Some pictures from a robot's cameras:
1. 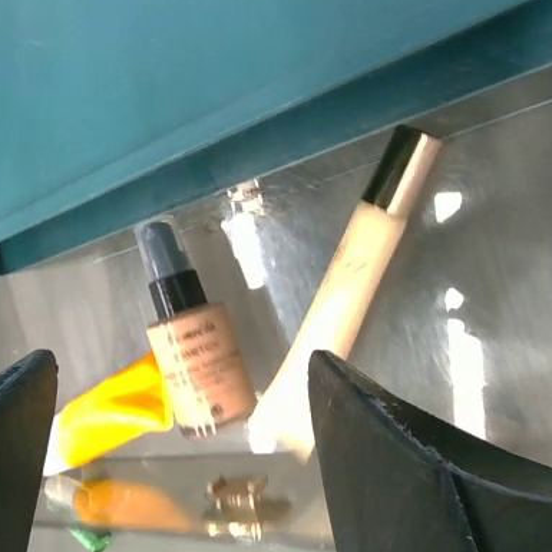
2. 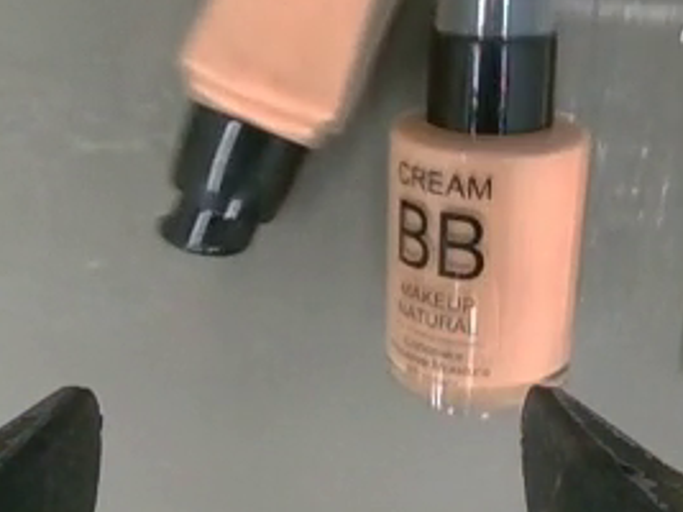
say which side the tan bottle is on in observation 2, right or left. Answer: right
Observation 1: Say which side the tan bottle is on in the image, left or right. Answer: left
